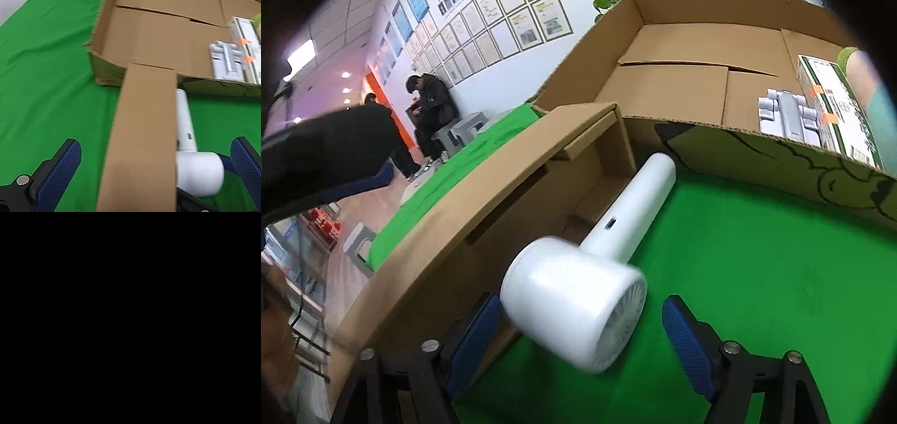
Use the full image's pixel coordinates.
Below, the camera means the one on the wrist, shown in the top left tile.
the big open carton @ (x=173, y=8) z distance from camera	44.4 cm
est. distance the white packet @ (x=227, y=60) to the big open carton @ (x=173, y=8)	20.2 cm
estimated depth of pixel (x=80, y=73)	38.2 cm
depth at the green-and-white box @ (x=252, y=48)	37.2 cm
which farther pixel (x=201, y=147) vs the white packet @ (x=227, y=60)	The white packet @ (x=227, y=60)
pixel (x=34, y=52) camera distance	40.8 cm
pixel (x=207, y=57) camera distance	40.3 cm
